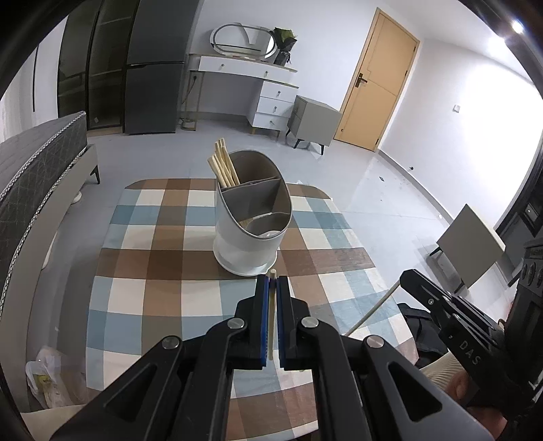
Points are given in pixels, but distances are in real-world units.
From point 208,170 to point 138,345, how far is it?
1.163 m

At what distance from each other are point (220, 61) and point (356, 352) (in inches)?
72.82

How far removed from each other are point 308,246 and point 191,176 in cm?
94.7

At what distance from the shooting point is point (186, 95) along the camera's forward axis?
63.52 inches

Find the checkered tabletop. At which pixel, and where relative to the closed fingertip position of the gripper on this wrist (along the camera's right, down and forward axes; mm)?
(163, 271), offset (-179, 32, 181)

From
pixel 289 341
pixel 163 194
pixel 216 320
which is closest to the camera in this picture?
pixel 289 341

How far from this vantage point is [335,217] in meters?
0.551

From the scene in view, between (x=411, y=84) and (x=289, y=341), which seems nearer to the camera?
(x=289, y=341)

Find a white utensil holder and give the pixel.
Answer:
(249, 217)

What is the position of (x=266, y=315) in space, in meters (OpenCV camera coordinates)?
(-0.002, 0.035, 0.083)

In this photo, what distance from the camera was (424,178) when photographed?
2.162 meters

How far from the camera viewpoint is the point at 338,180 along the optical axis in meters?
1.576

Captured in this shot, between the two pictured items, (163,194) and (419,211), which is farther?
(419,211)

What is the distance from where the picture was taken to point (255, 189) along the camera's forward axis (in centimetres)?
29.8

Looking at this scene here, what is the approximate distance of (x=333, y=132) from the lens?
174.2 cm

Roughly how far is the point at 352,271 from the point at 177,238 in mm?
362

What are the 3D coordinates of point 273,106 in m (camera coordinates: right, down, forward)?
(0.019, -1.126, 1.653)

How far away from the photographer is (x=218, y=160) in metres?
0.243

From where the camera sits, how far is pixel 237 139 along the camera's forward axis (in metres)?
1.688
